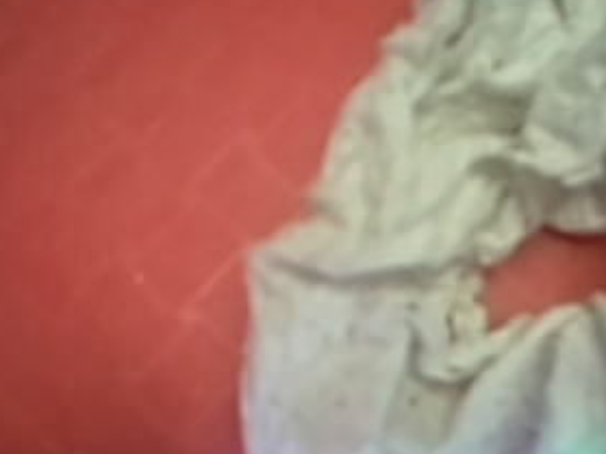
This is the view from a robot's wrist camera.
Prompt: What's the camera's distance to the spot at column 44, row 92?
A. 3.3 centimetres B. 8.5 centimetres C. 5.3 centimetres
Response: B

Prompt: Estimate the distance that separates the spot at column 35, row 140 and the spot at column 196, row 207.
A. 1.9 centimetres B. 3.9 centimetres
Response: A

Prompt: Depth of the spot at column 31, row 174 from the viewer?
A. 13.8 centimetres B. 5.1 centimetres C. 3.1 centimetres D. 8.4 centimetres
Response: D

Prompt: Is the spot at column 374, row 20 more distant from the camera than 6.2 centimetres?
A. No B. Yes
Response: B

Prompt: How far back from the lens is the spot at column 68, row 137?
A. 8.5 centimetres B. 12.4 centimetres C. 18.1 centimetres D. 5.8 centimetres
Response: A

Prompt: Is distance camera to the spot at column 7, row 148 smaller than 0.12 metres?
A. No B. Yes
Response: B

